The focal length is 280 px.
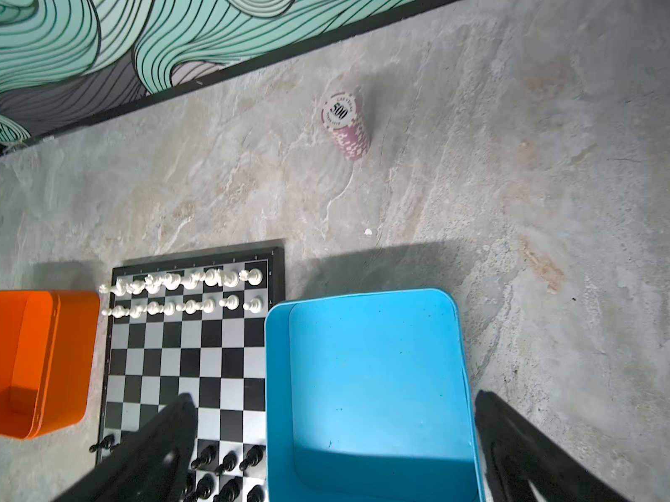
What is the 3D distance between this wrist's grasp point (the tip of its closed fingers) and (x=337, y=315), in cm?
22.6

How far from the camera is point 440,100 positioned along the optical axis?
0.32 m

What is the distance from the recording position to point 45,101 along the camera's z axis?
52.0 centimetres

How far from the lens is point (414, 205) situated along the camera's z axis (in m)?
0.32

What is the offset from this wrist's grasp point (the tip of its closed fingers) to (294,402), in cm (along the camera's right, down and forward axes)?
(-4.4, 11.0, 22.6)

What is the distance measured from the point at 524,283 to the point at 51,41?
698mm

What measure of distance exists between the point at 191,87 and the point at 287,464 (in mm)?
537

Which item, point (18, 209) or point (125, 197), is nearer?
point (125, 197)

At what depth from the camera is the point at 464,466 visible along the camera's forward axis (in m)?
0.26

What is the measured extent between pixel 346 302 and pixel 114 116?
56.1 centimetres

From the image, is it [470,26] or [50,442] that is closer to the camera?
[470,26]

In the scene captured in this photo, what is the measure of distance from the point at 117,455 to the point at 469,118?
1.195 ft

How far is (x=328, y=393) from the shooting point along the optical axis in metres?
0.31

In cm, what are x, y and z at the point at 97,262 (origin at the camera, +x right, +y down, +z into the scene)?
(-38.9, 1.7, 46.2)

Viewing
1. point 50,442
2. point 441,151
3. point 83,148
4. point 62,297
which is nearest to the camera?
point 441,151

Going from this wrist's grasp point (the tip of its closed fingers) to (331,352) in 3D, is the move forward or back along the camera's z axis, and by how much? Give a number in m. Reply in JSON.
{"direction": "forward", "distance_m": 0.222}

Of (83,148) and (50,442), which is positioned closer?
(50,442)

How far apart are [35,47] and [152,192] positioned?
10.27 inches

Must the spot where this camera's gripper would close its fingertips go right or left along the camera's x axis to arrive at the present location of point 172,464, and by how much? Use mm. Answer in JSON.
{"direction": "left", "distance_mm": 48}

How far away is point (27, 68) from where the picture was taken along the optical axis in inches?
17.91

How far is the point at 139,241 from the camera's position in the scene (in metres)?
0.44

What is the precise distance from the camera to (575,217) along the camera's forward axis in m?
0.27

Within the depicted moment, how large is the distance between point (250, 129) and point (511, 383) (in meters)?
0.42

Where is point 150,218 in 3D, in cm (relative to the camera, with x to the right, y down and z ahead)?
(-28.8, -4.8, 44.0)

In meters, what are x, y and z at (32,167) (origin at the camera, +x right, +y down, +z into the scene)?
(-0.606, -0.156, 0.561)

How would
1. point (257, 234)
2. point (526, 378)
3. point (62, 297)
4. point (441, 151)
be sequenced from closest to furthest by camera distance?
point (526, 378) < point (441, 151) < point (257, 234) < point (62, 297)

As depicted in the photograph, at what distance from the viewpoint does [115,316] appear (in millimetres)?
397
